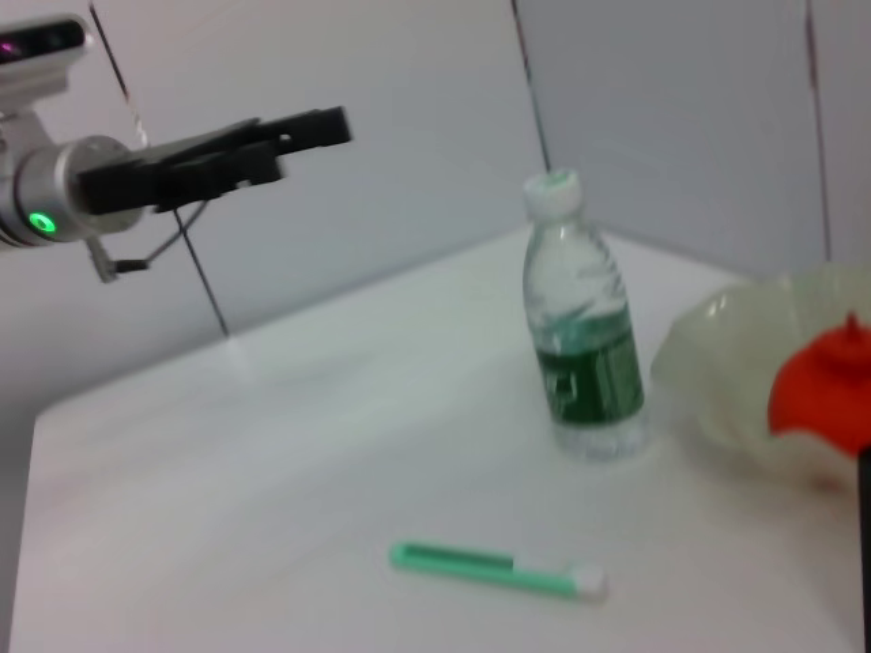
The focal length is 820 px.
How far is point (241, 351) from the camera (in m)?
0.83
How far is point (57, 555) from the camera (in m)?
0.57
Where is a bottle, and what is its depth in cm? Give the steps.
Pixel: (584, 342)
Opposite edges: (550, 173), (607, 459)
Size in the image = √((607 − 550)² + (459 − 173)²) = 292 px
Actual size ≈ 17.6 cm
Depth = focal length × actual size / size in the image = 820 × 17.6 / 292 = 49.4 cm
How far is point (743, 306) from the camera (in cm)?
54.4
